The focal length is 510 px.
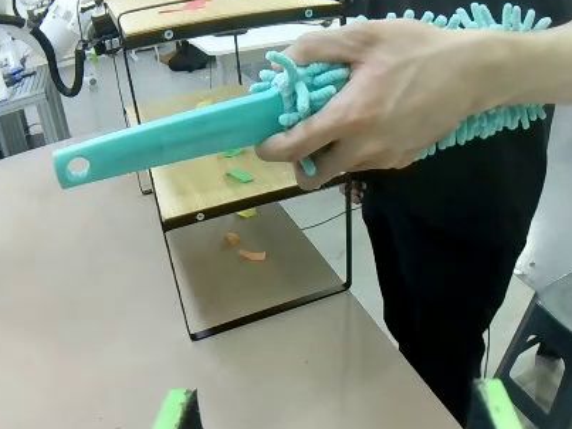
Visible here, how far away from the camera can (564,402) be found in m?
1.120

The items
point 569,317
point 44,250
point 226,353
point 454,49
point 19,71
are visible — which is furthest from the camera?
point 19,71

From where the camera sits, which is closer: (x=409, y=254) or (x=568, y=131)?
(x=409, y=254)

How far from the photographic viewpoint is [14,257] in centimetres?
75.7

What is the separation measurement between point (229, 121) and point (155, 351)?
0.353 meters

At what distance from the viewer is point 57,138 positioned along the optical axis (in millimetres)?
2436

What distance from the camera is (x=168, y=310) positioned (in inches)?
24.44

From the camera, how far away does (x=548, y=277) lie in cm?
182.8

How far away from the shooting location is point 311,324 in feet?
1.906

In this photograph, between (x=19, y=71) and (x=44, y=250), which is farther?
(x=19, y=71)

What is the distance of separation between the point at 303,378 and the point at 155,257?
12.31 inches

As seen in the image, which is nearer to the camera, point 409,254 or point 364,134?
point 364,134

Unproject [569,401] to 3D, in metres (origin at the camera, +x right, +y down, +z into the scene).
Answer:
(0.728, 0.473, 1.111)

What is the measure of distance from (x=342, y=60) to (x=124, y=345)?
43.2 centimetres

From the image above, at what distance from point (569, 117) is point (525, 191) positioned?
10.343 feet

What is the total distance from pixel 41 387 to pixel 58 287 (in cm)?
18.9

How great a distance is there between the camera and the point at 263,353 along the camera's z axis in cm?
54.8

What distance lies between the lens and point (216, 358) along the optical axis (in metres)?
0.546

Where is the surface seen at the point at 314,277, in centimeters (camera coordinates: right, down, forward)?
(3.6, 8.1, 65.0)

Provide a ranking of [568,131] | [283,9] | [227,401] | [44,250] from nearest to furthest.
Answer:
[283,9] → [227,401] → [44,250] → [568,131]

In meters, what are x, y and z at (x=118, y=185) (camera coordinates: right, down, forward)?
(-0.316, -0.057, 0.934)

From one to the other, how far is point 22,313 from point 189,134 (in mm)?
489

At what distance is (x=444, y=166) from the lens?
2.191 ft
